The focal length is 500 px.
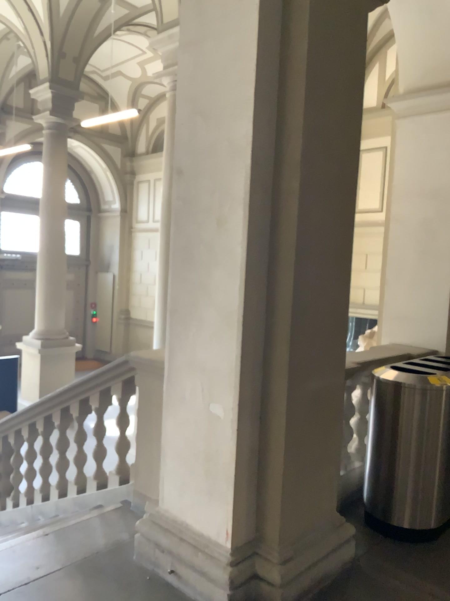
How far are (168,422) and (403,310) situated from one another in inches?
105

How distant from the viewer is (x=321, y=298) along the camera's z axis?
2.59 meters

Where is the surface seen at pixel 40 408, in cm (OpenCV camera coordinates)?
(-147, 91, 400)

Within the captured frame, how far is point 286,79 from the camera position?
7.86 ft

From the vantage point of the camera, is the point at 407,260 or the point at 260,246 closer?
the point at 260,246

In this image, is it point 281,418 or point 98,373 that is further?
point 98,373

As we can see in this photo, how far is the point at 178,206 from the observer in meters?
2.66

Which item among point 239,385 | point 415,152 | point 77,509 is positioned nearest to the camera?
point 239,385

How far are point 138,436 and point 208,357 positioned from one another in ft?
3.35

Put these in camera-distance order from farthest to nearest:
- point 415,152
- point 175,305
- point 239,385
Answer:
point 415,152 → point 175,305 → point 239,385

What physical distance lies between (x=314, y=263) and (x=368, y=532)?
6.07 ft

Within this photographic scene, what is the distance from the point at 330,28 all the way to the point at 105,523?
303 centimetres

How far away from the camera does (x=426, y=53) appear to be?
14.0 feet

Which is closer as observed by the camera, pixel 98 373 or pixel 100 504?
pixel 100 504

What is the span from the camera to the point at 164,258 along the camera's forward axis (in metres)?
2.69

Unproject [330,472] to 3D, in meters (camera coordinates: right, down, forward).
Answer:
(0.57, 0.96, 2.71)

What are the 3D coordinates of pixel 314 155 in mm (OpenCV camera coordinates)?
(436, -673, 2438)

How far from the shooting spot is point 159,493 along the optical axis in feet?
9.04

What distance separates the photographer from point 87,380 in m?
3.75

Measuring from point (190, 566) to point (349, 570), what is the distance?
894 millimetres

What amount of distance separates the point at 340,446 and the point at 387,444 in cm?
44

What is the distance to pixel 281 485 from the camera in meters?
2.42

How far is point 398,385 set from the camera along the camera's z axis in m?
3.08
